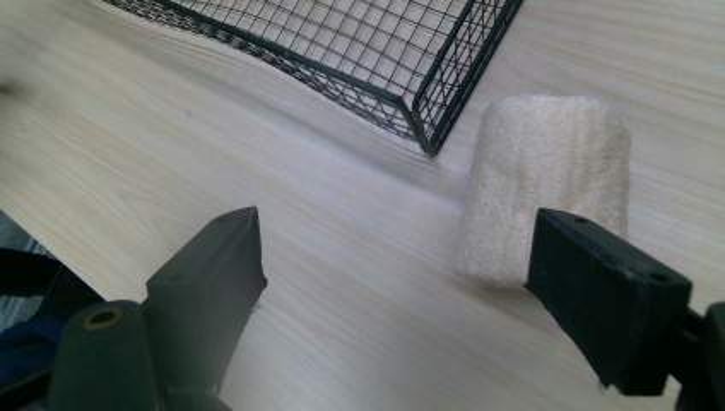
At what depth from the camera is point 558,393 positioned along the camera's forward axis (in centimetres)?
17.8

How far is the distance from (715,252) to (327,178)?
0.198m

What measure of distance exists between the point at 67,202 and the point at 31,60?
15.5 centimetres

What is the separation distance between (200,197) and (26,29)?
278mm

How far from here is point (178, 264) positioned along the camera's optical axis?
7.2 cm

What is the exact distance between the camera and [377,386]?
0.204 meters

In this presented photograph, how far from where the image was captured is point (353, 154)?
230 mm

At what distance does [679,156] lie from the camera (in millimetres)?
179

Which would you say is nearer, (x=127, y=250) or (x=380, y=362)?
(x=380, y=362)

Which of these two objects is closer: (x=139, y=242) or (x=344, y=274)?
(x=344, y=274)

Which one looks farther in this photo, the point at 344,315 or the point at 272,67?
the point at 272,67

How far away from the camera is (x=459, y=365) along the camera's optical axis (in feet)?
0.634

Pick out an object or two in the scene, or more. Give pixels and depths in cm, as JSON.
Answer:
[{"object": "roll", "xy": [548, 184], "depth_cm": 14.0}]

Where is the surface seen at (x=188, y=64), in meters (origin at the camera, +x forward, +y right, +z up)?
(0.283, -0.132, 0.108)

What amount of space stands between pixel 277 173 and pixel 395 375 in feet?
0.464

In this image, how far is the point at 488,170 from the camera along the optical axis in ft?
0.513

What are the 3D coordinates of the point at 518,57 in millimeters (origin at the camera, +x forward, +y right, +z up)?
(209, 89, 83)

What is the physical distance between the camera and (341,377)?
0.692 feet
